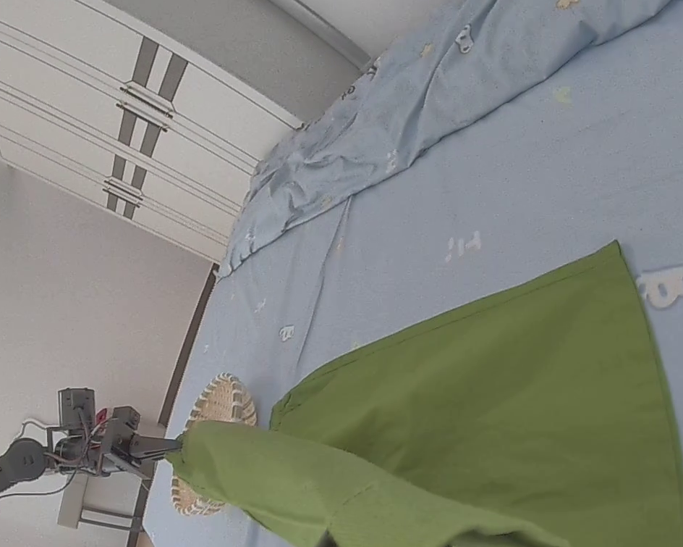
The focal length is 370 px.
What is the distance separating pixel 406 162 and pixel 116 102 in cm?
144.3

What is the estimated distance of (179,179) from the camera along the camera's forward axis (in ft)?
6.07

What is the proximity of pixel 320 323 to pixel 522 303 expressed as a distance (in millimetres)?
375

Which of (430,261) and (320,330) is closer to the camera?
(430,261)

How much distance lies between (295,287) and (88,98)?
1451mm

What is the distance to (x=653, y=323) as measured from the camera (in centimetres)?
21.8

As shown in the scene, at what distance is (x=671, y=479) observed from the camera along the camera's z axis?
156 millimetres

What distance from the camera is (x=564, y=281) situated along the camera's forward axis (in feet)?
0.95

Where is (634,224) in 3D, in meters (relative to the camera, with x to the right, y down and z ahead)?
(0.244, -0.049, 0.263)

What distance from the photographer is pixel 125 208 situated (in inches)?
88.39

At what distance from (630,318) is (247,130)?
1.50m

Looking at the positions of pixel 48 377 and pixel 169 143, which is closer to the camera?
pixel 169 143

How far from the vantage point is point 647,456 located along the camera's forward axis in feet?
0.58

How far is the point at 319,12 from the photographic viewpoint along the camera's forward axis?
145.1 centimetres

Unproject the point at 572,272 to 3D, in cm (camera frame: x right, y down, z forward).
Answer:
(19.7, -0.6, 28.8)

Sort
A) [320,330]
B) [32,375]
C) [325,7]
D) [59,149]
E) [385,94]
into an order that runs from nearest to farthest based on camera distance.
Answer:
[320,330] → [385,94] → [325,7] → [59,149] → [32,375]

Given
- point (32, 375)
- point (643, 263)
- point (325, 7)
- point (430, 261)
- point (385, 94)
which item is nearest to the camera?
point (643, 263)

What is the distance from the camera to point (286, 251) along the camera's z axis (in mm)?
934

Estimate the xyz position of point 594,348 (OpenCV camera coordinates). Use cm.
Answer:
(19.0, 5.2, 24.2)

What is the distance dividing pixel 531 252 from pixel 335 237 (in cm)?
43.3

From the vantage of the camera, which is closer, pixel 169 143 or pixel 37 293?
pixel 169 143

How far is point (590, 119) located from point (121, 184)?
228.2 cm

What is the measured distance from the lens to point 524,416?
26.2 centimetres
